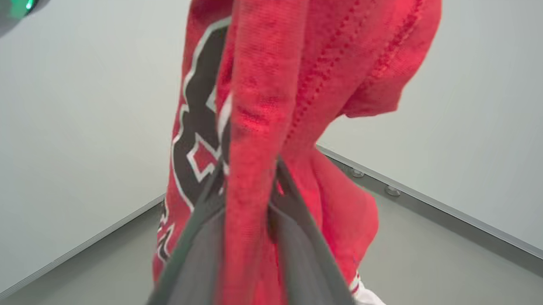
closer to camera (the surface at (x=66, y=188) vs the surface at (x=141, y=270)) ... surface at (x=66, y=188)
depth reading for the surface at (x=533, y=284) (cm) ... 63
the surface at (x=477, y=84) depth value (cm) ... 52
